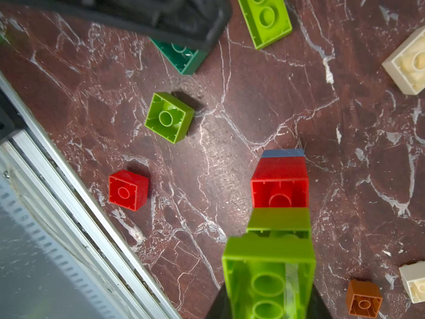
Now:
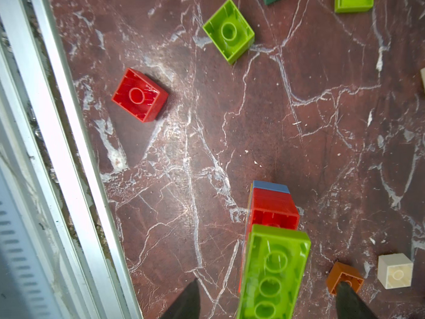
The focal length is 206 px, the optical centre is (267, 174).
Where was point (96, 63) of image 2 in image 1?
[95, 171]
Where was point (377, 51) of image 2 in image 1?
[321, 64]
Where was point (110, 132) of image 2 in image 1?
[124, 217]
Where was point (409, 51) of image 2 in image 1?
[361, 47]
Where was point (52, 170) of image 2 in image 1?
[100, 251]
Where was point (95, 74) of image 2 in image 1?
[98, 180]
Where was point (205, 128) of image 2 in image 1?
[186, 194]
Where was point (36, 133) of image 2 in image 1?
[82, 230]
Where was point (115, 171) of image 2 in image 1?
[138, 242]
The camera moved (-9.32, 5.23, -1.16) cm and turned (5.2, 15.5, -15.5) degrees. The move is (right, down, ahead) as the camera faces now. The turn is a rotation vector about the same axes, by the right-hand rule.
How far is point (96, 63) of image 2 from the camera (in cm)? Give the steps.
In image 1: (95, 171)
Lens distortion: small, but non-square pixels can throw off triangulation
Depth ~ 19.5 cm
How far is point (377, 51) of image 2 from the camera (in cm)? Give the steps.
In image 1: (321, 64)
Lens distortion: small, but non-square pixels can throw off triangulation
Depth ~ 20.6 cm
